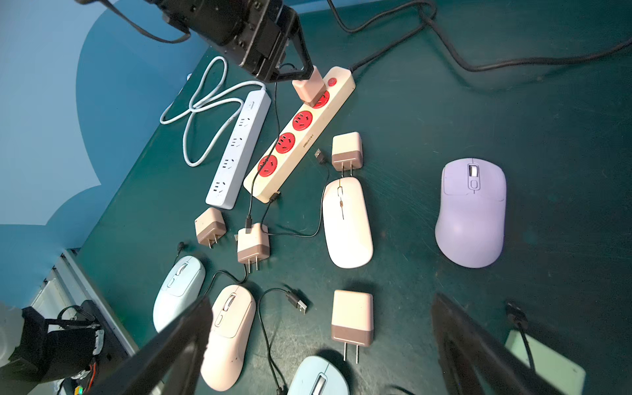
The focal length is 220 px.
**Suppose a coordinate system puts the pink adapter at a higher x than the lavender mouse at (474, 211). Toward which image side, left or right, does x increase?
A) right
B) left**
B)

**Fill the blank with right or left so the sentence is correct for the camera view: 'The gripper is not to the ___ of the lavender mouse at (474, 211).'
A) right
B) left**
A)

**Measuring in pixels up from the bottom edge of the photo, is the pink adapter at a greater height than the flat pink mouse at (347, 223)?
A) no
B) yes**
B)

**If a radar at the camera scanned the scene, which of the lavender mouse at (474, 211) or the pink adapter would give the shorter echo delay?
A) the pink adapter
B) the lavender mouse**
B)

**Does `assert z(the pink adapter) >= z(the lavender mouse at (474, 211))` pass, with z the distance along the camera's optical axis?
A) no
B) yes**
B)

